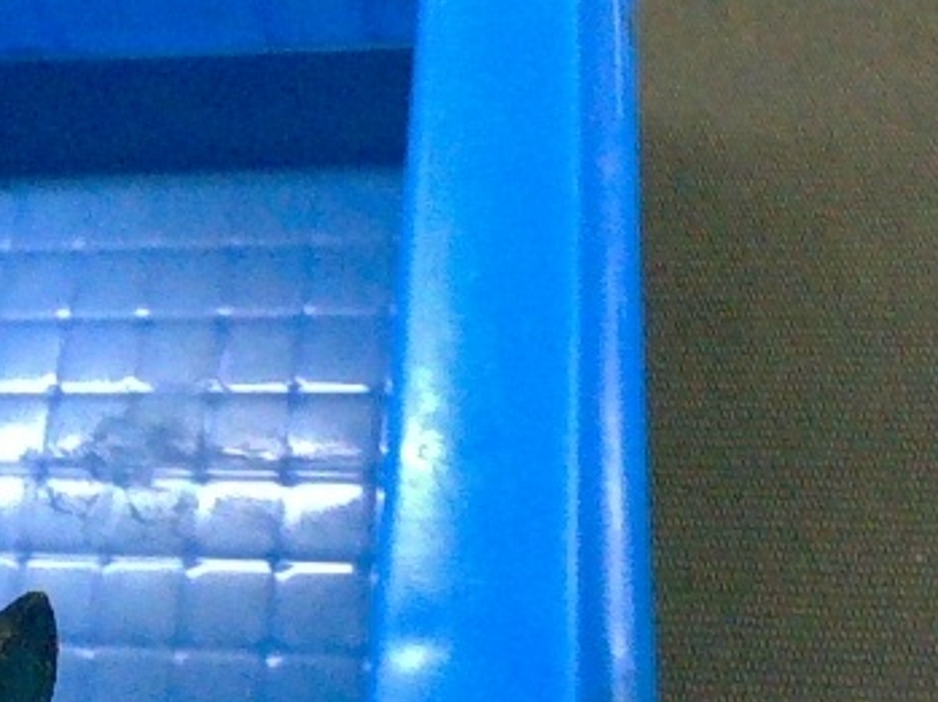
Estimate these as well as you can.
left or right the blue bin: left
